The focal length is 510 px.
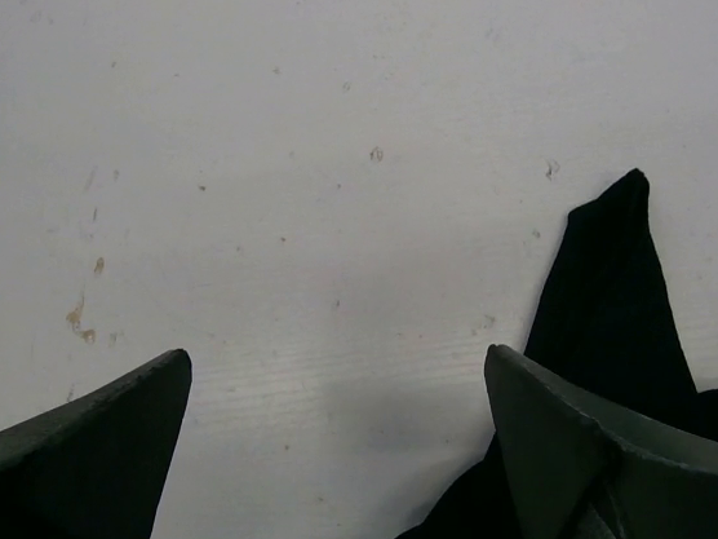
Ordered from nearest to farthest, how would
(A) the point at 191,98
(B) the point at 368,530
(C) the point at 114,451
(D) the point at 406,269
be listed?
1. (C) the point at 114,451
2. (B) the point at 368,530
3. (D) the point at 406,269
4. (A) the point at 191,98

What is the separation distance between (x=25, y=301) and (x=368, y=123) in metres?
0.215

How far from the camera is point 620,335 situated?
0.741 feet

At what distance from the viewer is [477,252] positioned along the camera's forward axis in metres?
0.249

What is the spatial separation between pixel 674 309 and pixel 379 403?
144 millimetres

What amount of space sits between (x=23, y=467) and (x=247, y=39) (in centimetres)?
28.6

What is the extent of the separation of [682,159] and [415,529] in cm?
21.8

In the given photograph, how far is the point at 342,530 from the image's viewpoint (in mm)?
225

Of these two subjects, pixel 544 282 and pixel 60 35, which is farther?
pixel 60 35

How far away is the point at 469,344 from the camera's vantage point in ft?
0.781

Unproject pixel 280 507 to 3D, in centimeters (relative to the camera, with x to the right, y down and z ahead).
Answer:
(-3.6, 11.0, 23.2)

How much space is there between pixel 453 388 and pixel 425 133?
0.438 feet

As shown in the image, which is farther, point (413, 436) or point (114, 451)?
point (413, 436)

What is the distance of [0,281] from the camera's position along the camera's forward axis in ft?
0.941

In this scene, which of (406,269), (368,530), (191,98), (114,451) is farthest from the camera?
(191,98)

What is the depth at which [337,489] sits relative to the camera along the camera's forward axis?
9.05 inches

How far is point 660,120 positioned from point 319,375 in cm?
21.5

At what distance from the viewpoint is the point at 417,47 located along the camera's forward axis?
285mm

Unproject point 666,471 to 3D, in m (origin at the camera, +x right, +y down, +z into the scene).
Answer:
(0.040, 0.026, 0.064)

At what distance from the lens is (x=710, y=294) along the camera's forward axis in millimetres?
227

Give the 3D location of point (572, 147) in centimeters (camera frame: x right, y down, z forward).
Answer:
(11.0, -6.2, 25.6)

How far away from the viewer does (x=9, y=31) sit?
1.105 ft

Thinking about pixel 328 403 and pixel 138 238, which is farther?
pixel 138 238
